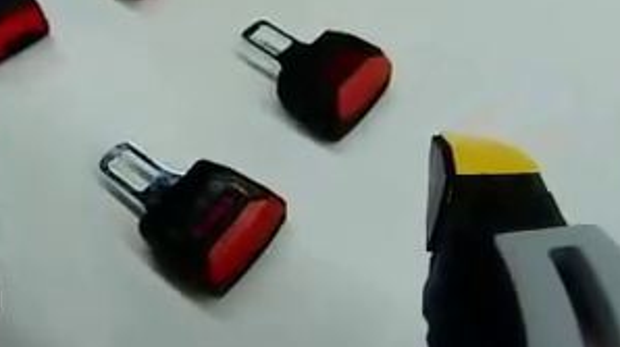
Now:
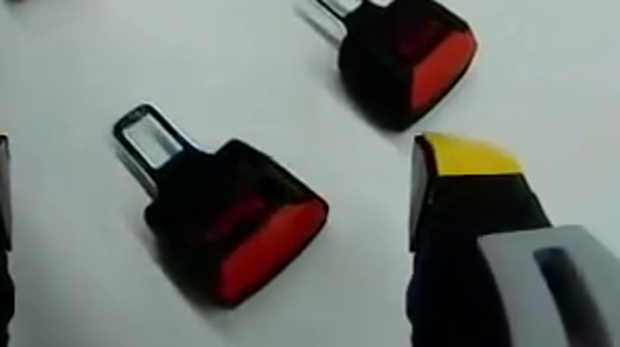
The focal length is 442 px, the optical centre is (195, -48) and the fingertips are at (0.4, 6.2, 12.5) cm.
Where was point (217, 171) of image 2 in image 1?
[191, 185]
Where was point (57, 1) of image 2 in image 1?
[29, 64]
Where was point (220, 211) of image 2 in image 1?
[200, 215]
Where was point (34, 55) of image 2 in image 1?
[16, 112]
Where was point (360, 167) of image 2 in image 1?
[306, 171]
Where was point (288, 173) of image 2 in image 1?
[248, 179]
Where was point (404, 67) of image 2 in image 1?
[331, 89]
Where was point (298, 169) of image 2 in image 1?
[255, 179]
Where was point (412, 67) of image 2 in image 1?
[338, 88]
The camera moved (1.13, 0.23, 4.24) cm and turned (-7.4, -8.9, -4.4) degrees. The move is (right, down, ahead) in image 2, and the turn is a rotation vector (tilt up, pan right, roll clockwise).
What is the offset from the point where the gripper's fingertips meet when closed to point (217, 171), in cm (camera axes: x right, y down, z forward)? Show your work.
Same point in image 1: (191, 185)
Lens distortion: too large to triangulate
Estimated depth ≈ 13.5 cm
Right of the camera ≈ 0.7 cm
Down from the camera ≈ 7.3 cm
From the fingertips = (right, down, depth) − fingertips = (0.7, 7.3, 13.5) − (0.4, 6.2, 12.5) = (0.3, 1.1, 1.0) cm
Between the fingers? maybe
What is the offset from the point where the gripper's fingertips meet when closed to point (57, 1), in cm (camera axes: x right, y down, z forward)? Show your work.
Same point in image 1: (29, 64)
Lens distortion: too large to triangulate
Estimated depth ≈ 25.4 cm
Right of the camera ≈ -8.3 cm
Down from the camera ≈ 2.9 cm
From the fingertips = (right, down, depth) − fingertips = (-8.3, 2.9, 25.4) − (0.4, 6.2, 12.5) = (-8.7, -3.3, 12.9) cm
Between the fingers? no
